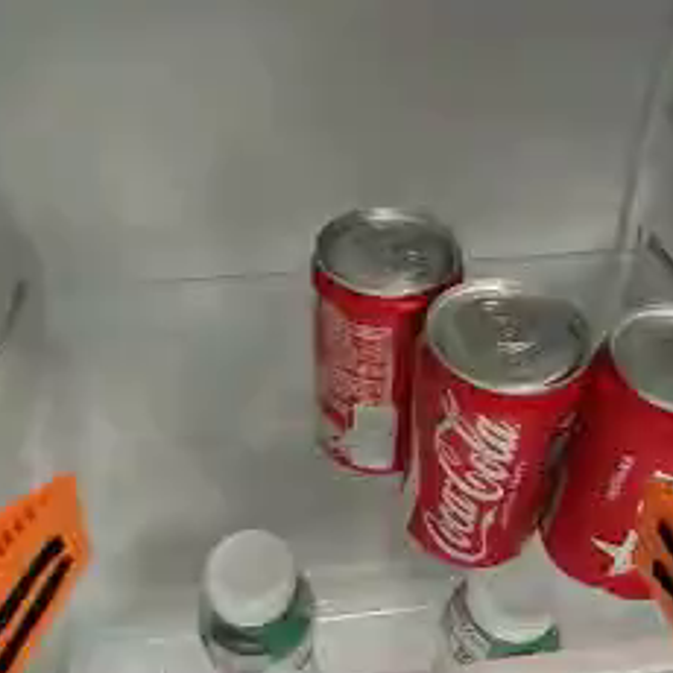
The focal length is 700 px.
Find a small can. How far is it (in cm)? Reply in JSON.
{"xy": [387, 261], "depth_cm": 25.4}
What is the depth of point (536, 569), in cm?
29.2
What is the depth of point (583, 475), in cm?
23.8
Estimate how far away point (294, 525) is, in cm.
48.9
